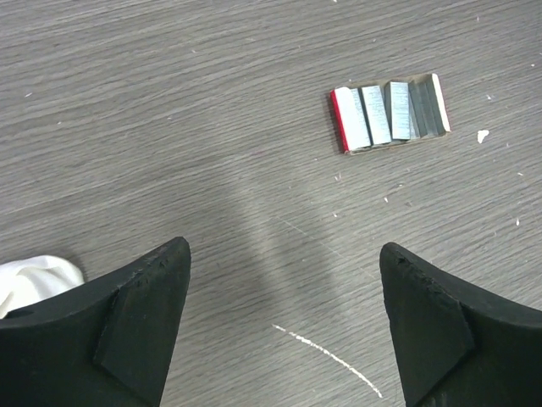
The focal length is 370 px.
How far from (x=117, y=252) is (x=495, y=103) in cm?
25.8

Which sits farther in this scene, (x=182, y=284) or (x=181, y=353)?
(x=181, y=353)

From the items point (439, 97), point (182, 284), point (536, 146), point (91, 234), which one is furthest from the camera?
point (536, 146)

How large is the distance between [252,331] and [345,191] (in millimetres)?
98

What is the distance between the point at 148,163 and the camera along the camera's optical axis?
0.209 m

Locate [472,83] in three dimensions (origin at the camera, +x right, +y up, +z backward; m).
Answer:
(0.137, 0.081, -0.240)

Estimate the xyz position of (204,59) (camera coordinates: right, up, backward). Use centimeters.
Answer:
(-3.9, 8.5, -21.8)

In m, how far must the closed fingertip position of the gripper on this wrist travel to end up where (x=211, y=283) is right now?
0.074

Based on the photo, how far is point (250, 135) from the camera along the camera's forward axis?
0.714 feet

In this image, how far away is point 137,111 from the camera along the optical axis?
21.1 centimetres

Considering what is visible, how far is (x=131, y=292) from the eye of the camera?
0.095m

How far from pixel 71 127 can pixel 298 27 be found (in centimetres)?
14.5

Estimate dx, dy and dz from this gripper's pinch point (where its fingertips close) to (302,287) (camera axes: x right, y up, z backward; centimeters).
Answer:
(1.4, -3.1, -6.4)

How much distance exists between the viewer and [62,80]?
20.7 cm

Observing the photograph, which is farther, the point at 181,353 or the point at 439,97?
the point at 439,97

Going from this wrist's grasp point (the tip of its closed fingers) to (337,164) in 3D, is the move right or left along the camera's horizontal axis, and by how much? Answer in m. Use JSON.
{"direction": "right", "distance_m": 0.036}

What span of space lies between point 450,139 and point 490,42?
78mm

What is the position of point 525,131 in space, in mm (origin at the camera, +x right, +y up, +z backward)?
(175, 49, -242)

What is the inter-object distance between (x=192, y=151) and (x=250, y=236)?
0.059 meters

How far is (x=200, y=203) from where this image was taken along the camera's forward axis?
0.210m

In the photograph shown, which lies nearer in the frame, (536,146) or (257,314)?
(257,314)

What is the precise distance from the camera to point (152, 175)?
20.8 centimetres

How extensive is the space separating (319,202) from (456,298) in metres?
0.139

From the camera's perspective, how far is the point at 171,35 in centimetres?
21.7

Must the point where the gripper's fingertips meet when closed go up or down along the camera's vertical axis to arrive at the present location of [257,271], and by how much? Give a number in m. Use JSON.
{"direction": "down", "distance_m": 0.020}

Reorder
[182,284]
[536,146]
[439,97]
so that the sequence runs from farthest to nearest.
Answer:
[536,146] → [439,97] → [182,284]

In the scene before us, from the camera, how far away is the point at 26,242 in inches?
7.75
